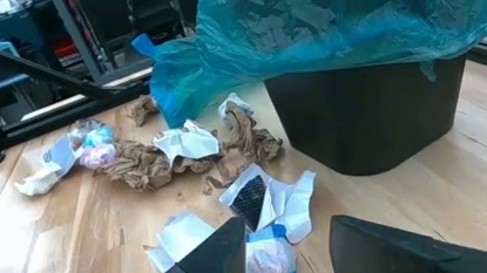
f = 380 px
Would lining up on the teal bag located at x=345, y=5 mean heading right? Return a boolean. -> True
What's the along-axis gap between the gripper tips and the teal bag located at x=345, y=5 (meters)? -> 0.177 m from the fingertips.
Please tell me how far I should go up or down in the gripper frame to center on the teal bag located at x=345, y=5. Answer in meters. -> Move 0.067 m up.
